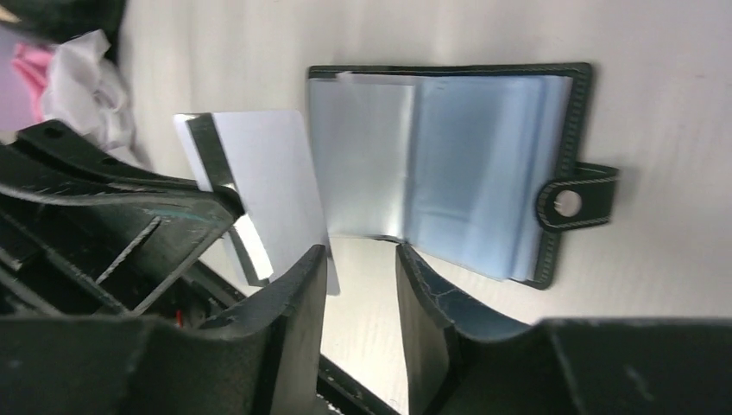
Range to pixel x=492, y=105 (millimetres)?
173 mm.
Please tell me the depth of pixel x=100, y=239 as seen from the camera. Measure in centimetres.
17.6 cm.
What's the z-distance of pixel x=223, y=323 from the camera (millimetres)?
72 mm.
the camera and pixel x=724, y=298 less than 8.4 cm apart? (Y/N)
N.
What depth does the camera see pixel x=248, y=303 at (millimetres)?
89 mm.
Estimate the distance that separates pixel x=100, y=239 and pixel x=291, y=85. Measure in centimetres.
16.9 cm.
